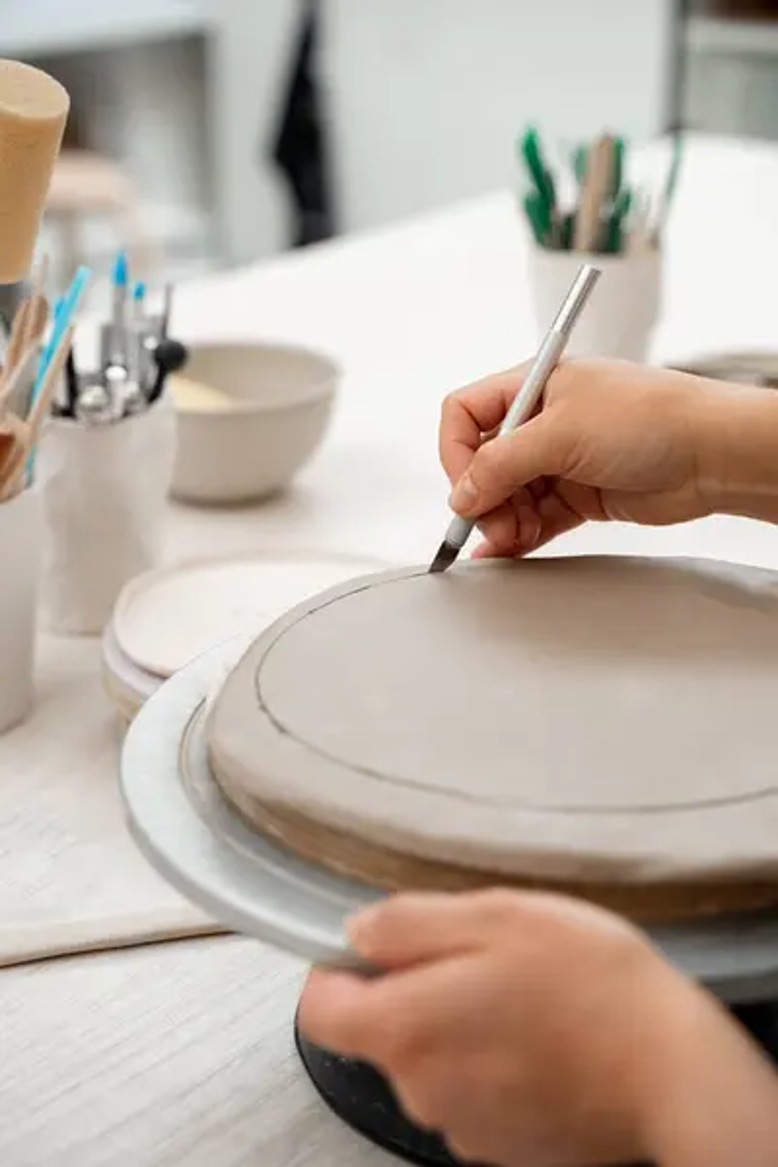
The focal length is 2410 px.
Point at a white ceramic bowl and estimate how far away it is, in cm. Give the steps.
Pixel: (251, 421)
Endpoints: (187, 500), (308, 349)
Apparent size = √((308 - 187)² + (500 - 349)²) = 193 px
Real size ≈ 10.4 cm
Distance from the camera = focal length · real size / apparent size = 2410 · 10.4 / 193 = 129.9 cm
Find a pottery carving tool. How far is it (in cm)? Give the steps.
Pixel: (528, 397)
Endpoints: (434, 572), (590, 265)
Apparent size = √((590 - 434)² + (572 - 265)²) = 344 px
Real size ≈ 13.6 cm
Distance from the camera = focal length · real size / apparent size = 2410 · 13.6 / 344 = 95.3 cm
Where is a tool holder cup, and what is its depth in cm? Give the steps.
Pixel: (102, 512)
Endpoints: (67, 633), (164, 395)
Apparent size = √((164 - 67)² + (633 - 395)²) = 257 px
Real size ≈ 12.3 cm
Distance from the camera = focal length · real size / apparent size = 2410 · 12.3 / 257 = 115.3 cm
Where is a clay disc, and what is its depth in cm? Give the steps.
Pixel: (218, 601)
Endpoints: (115, 636), (366, 557)
Apparent size = √((366 - 115)² + (636 - 557)²) = 263 px
Real size ≈ 12.2 cm
Distance from the camera = focal length · real size / apparent size = 2410 · 12.2 / 263 = 111.8 cm
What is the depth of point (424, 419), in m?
1.448
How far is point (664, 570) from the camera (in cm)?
91.5
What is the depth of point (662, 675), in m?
0.848
